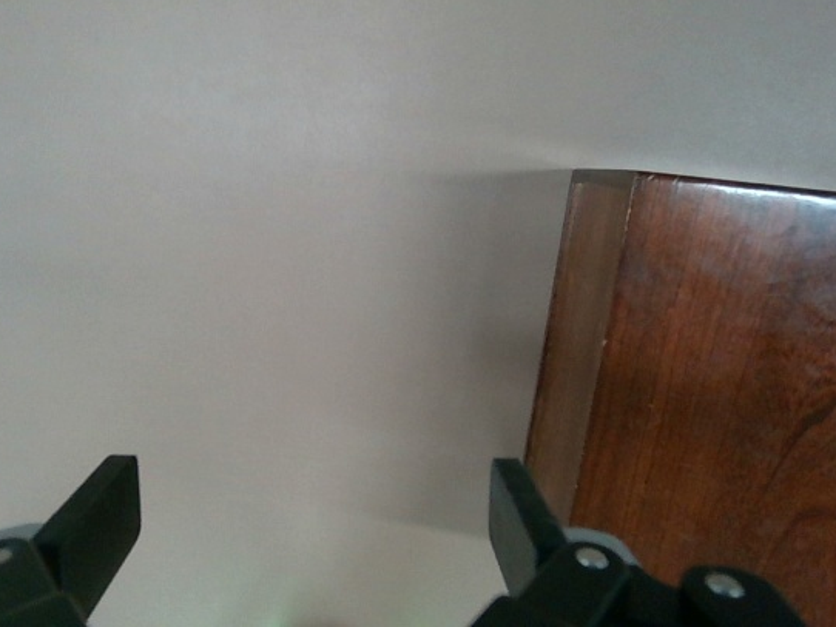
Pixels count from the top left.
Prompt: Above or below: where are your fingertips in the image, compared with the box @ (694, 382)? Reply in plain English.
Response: In the image, the fingertips are below the box @ (694, 382).

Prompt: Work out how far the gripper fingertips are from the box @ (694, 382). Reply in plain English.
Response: The straight-line distance between the gripper tips and the box @ (694, 382) is 0.325 metres.

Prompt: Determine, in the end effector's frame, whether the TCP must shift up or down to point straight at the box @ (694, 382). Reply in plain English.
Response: For pointing at the box @ (694, 382), the required vertical shift in the tool frame is down.

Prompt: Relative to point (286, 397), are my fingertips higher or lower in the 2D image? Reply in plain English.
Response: The fingertips are lower in the 2D image.

